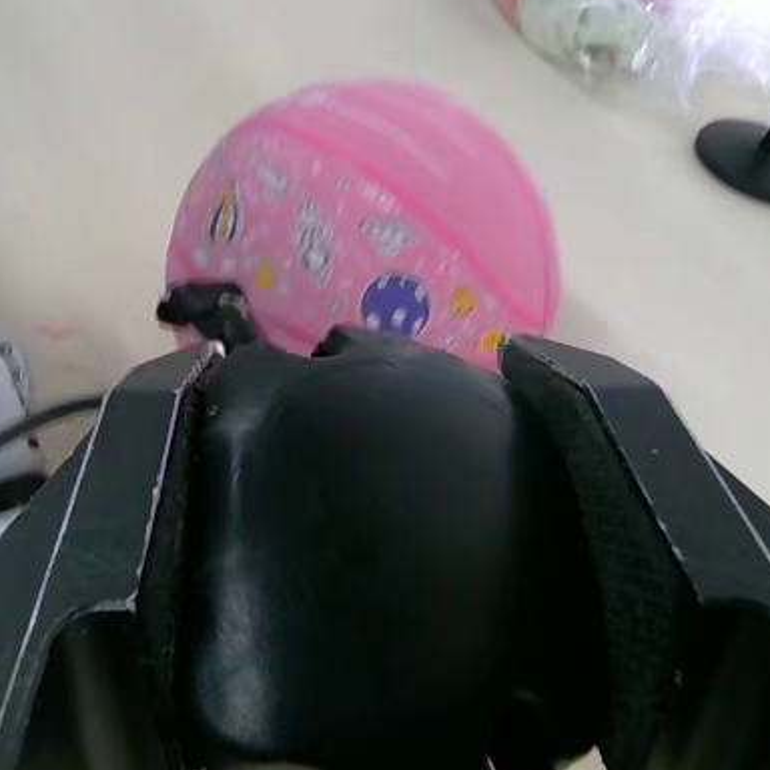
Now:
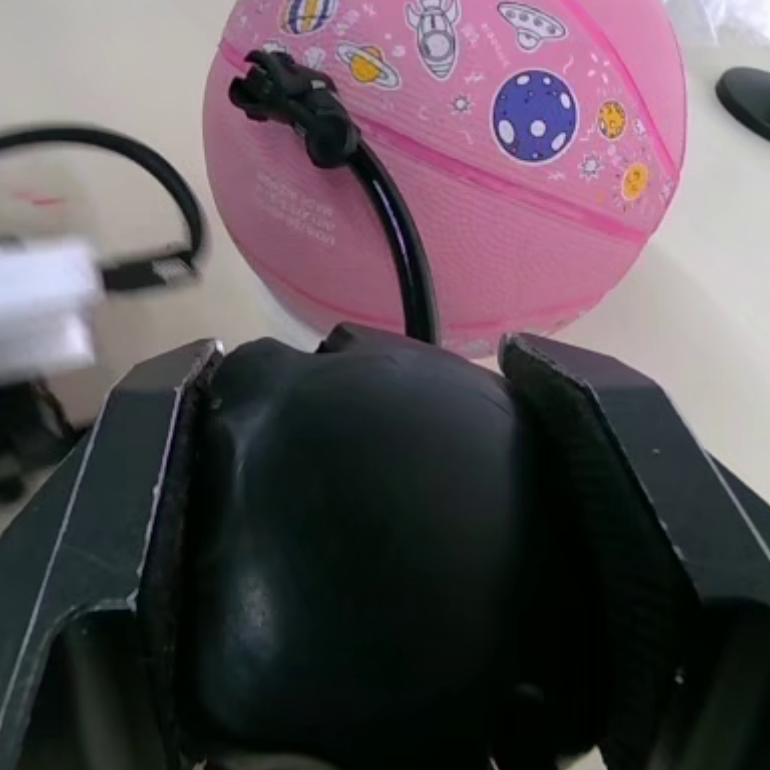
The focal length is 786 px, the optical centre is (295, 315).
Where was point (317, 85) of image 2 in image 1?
[223, 300]
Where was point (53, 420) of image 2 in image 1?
hidden
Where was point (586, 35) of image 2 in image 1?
[437, 236]
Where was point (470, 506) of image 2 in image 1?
on the gripper
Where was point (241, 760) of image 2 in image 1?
on the gripper
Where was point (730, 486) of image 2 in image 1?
on the gripper
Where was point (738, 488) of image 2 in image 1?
on the gripper
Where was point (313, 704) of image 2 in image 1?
on the gripper
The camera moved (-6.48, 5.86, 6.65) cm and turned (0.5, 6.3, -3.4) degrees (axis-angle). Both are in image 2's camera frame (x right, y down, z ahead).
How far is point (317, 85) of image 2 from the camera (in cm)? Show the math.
In image 1: (223, 300)
Lens distortion: small
With the camera's turn undone = (223, 300) rotated by (-0.5, -6.3, 3.4) degrees = (136, 300)
Parallax in y = 300 - 85 = 215 px
Pixels from centre = 300 - 315 = -15 px
Depth = (focal length * move down - pixels from centre * move ahead) / parallax = (786 * 5.86 - (-15) * 6.65) / 215 = (4605.96 - (-99.75)) / 215 = 4705.71 / 215 = 21.9 cm
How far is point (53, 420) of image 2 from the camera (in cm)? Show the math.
In image 1: hidden, so can't triangulate
Estimated depth ~ 21.4 cm
